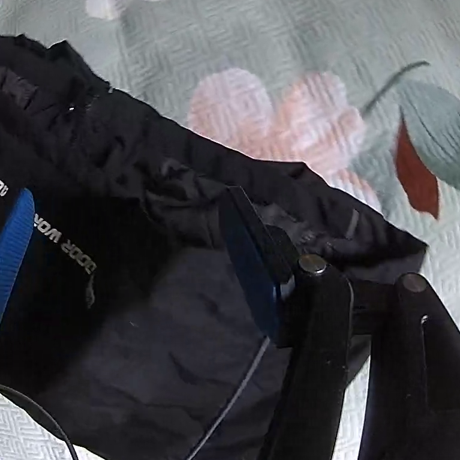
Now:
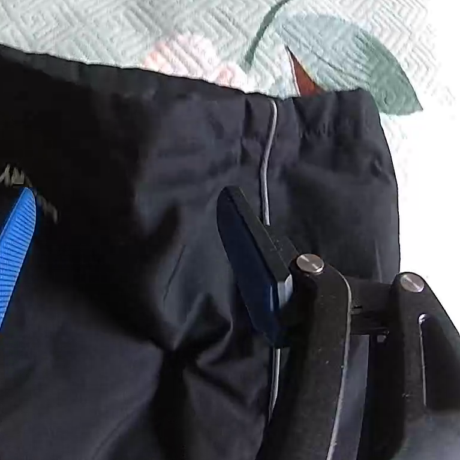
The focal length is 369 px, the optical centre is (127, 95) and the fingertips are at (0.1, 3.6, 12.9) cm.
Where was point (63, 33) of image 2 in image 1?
[237, 43]
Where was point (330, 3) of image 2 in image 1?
[449, 79]
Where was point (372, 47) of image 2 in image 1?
out of view
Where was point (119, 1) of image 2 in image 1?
[285, 28]
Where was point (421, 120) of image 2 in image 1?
out of view
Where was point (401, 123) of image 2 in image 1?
out of view
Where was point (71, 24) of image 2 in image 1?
[244, 37]
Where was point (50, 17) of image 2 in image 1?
[229, 26]
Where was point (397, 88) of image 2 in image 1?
out of view
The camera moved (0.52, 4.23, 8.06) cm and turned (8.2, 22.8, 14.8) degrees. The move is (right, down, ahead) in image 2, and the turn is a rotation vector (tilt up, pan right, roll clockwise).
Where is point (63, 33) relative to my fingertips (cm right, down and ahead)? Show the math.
In image 1: (237, 43)
Lens distortion: small
Corrected for the turn = (237, 43) rotated by (-8.2, -22.8, -14.8) degrees = (78, 90)
Parallax in y = 90 - 33 = 57 px
Pixels from centre = 90 - 95 = -5 px
Depth = (focal length · move down - pixels from centre · move ahead) / parallax = (369 · 4.23 - (-5) · 8.06) / 57 = (1560.87 - (-40.3)) / 57 = 1601.17 / 57 = 28.1 cm
Right of the camera ≈ -4.9 cm
Down from the camera ≈ -4.9 cm
From the fingertips = (right, down, depth) - fingertips = (-4.9, -4.9, 28.1) - (0.1, 3.6, 12.9) = (-5.0, -8.5, 15.2) cm
Would closing now pinch that exact spot? no
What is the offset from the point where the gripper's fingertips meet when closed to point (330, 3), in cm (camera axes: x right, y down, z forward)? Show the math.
In image 1: (449, 79)
Lens distortion: too large to triangulate
Depth ≈ 27.6 cm
Right of the camera ≈ 17.5 cm
Down from the camera ≈ -7.9 cm
From the fingertips = (right, down, depth) - fingertips = (17.5, -7.9, 27.6) - (0.1, 3.6, 12.9) = (17.4, -11.5, 14.7) cm
Would closing now pinch that exact spot? no
